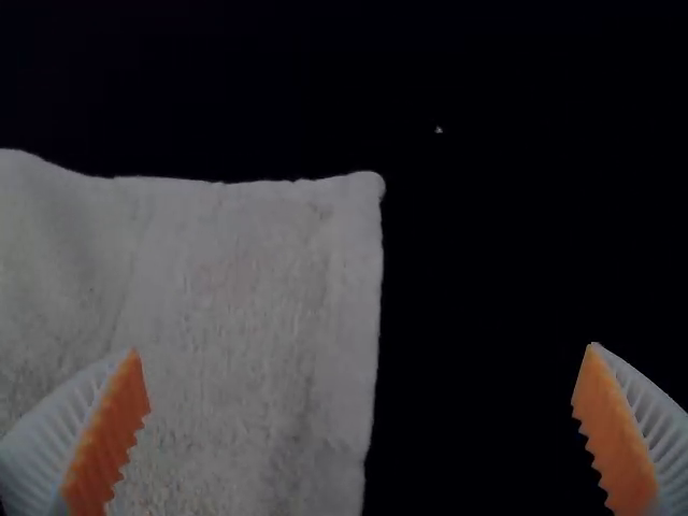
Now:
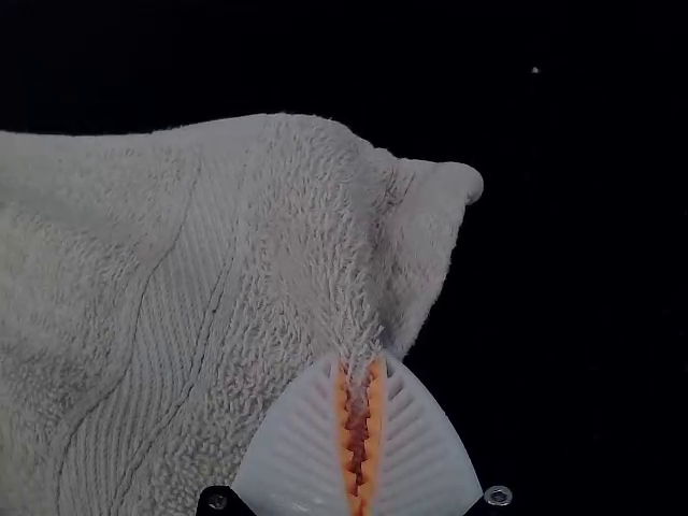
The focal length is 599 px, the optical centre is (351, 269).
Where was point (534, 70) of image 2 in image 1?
[438, 130]
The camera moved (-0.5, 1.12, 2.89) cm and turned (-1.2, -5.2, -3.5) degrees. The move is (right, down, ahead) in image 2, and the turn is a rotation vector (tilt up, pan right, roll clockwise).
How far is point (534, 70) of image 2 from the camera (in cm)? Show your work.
Same point in image 1: (438, 130)
Lens distortion: too large to triangulate
Depth ~ 16.6 cm
